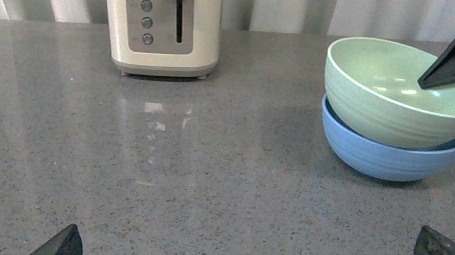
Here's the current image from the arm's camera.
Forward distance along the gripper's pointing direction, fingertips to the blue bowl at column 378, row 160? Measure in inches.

8.5 in

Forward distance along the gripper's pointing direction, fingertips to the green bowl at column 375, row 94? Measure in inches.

8.4 in

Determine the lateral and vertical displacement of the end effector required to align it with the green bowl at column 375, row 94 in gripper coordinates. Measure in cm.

Right by 12.1 cm, then down by 4.3 cm

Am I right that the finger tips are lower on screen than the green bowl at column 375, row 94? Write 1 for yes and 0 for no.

1

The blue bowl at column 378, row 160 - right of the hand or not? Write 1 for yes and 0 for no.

1

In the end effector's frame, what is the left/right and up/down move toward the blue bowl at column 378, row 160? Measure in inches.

Right by 5.4 in, then down by 4.1 in

